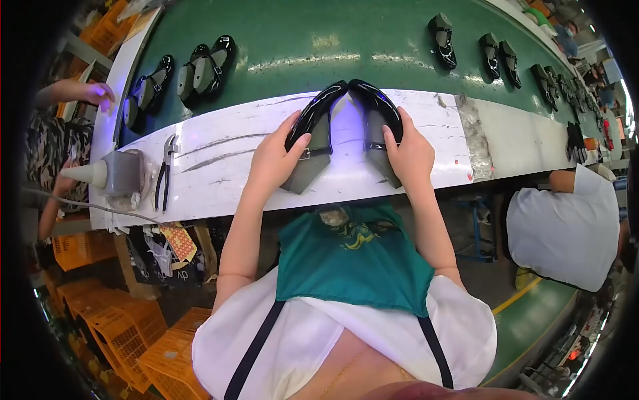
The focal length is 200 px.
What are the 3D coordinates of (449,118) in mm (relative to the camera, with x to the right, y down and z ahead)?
(296, -200, 432)

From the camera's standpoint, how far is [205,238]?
24.41 inches

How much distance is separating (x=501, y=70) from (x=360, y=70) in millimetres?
660

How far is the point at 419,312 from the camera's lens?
21.5cm

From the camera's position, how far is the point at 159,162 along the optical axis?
0.366m

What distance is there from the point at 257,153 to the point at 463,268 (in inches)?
46.85

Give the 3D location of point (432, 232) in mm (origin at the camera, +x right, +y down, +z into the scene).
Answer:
(185, 66, 346)

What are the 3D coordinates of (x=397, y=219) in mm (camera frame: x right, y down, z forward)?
(204, 71, 628)

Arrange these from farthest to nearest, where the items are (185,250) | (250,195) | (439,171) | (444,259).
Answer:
(185,250)
(439,171)
(444,259)
(250,195)

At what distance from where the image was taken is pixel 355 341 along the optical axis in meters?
0.185

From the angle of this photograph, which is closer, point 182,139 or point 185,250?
point 182,139

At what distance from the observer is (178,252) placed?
49.5 cm

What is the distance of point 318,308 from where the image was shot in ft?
0.737

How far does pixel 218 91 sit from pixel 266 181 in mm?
352

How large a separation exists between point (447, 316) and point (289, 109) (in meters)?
0.467

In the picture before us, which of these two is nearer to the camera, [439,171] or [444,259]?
[444,259]

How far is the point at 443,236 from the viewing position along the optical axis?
35.3cm

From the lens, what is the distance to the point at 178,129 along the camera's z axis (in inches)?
15.14

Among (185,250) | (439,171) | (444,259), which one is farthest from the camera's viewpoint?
(185,250)

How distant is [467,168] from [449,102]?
0.590 feet

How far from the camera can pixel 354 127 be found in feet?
1.371

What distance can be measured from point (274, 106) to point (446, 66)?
568 millimetres
